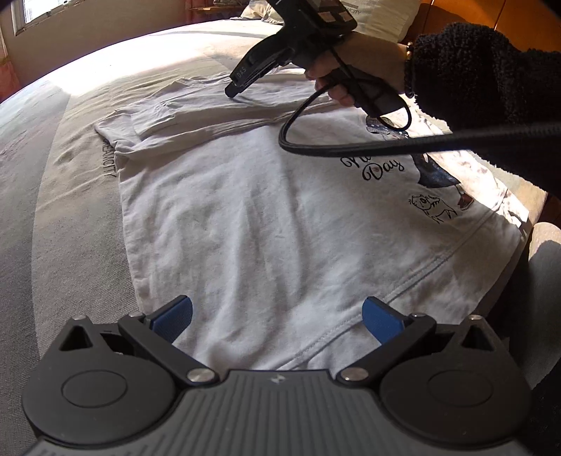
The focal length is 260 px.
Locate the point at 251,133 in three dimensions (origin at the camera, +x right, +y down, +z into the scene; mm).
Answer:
(-31, -121, 289)

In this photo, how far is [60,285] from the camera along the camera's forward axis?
160 mm

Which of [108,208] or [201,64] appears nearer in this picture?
[108,208]

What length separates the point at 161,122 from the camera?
0.914 ft

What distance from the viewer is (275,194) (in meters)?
0.229

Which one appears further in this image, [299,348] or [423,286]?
[423,286]

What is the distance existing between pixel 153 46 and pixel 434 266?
1.003m

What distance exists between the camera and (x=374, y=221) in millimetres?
220

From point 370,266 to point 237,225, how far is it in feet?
0.355

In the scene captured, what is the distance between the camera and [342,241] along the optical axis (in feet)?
0.668

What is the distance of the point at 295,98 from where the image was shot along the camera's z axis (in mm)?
349

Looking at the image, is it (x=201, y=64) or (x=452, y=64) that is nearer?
(x=452, y=64)

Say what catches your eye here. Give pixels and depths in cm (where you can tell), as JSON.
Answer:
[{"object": "white T-shirt", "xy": [252, 224], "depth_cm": 20.8}, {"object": "dark fuzzy sleeve", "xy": [483, 87]}]

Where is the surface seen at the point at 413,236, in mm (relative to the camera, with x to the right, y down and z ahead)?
(122, -1, 214)

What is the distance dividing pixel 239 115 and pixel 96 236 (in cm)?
22.4

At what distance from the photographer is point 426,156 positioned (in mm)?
297

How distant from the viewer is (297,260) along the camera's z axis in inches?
7.56

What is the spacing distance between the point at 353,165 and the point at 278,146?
0.275 feet
